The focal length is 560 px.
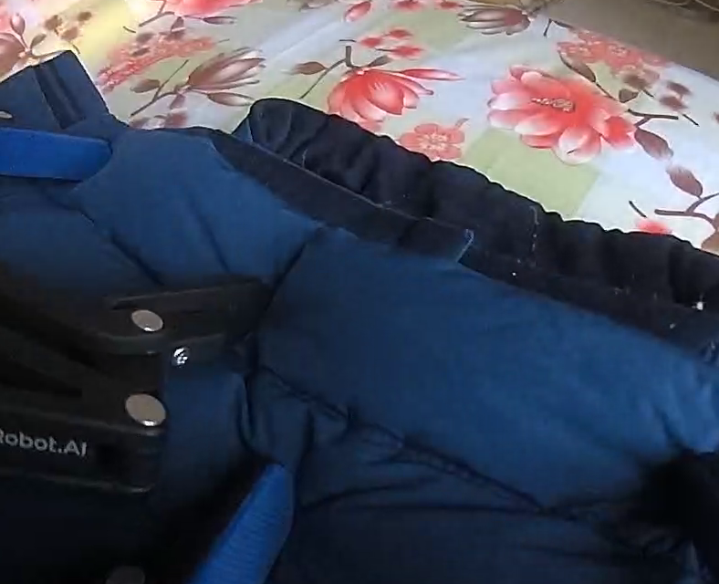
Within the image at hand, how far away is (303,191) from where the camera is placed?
172mm

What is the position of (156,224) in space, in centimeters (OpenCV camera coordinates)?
(-5.8, -1.9, 15.3)

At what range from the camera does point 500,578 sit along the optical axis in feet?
0.31

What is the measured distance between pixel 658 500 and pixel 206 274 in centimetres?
12.0

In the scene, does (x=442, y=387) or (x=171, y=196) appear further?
(x=171, y=196)

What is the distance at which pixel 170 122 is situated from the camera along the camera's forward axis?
280 mm

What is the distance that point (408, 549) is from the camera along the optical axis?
10.1cm

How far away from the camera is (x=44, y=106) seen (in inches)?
8.51

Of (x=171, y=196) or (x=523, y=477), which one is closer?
(x=523, y=477)

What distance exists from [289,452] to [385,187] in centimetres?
11.1

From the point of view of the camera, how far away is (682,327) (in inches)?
4.75

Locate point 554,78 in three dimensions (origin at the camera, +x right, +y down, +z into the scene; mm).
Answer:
(102, -120, 282)

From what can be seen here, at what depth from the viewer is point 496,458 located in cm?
10.6

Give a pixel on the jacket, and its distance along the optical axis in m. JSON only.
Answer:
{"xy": [537, 449], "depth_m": 0.104}

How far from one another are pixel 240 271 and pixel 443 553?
0.282 feet

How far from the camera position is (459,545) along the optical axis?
0.10 metres

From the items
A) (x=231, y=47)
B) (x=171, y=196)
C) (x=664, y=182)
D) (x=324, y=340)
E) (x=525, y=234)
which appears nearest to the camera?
(x=324, y=340)

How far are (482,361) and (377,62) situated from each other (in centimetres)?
23.8
